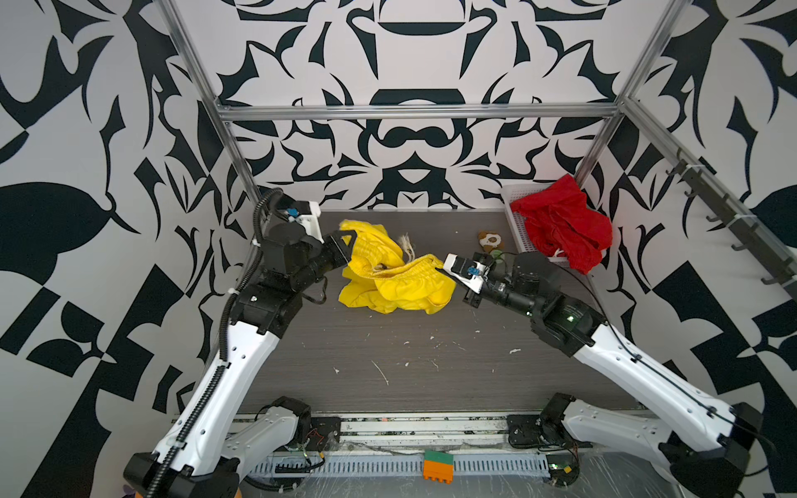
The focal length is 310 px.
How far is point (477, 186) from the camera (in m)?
1.203
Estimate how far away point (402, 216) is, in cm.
125.5
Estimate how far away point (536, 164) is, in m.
1.144
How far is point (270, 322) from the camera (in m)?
0.453
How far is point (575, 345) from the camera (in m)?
0.482
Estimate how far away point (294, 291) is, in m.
0.504
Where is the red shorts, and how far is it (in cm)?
(558, 218), 107.2 cm
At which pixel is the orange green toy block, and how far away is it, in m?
(438, 465), 0.701 m
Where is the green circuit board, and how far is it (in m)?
(563, 467), 0.721 m
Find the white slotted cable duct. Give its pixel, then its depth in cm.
(402, 463), 71.9 cm
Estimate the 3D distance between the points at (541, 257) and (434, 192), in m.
0.769
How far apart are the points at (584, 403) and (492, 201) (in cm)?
79.0
